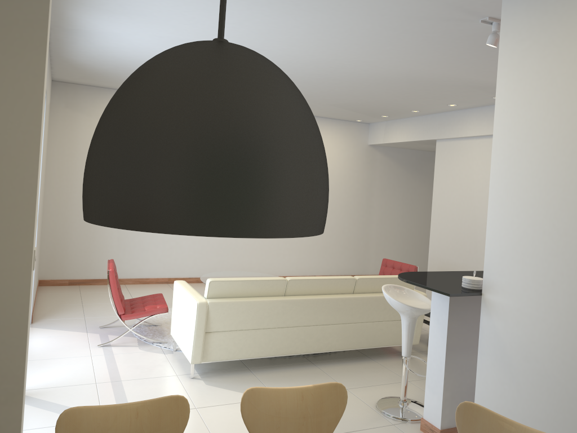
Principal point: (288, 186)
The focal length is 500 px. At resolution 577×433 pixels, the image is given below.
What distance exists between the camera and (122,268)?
824 centimetres

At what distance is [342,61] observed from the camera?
5407 millimetres

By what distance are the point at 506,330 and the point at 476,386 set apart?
18.5 inches

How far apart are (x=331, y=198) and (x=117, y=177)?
29.3ft

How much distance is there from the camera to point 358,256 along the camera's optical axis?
10163 millimetres

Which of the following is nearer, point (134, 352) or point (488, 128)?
point (134, 352)

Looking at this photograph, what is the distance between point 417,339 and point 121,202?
5119mm

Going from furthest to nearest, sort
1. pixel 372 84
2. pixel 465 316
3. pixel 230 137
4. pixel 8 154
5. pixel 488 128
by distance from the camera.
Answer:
pixel 488 128, pixel 372 84, pixel 465 316, pixel 8 154, pixel 230 137

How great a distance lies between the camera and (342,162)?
9.94 m

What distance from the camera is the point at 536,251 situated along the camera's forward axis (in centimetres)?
287

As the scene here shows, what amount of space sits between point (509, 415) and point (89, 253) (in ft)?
22.2

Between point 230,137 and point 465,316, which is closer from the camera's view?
point 230,137

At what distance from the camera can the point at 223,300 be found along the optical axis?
4.52m

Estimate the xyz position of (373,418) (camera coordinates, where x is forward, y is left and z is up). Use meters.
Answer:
(4.00, -0.68, -1.85)

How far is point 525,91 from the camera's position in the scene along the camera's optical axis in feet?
9.85

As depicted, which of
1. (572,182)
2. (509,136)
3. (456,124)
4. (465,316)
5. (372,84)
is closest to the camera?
(572,182)

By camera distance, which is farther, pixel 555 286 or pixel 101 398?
pixel 101 398

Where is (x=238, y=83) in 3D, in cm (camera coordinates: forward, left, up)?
(104, 10, 22)

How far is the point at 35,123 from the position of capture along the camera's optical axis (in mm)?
2458

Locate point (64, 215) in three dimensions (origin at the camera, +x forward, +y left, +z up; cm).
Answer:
(785, 352, -45)

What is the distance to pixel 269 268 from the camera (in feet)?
30.7

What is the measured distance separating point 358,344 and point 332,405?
3.01 metres

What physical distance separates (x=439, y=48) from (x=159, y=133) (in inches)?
167
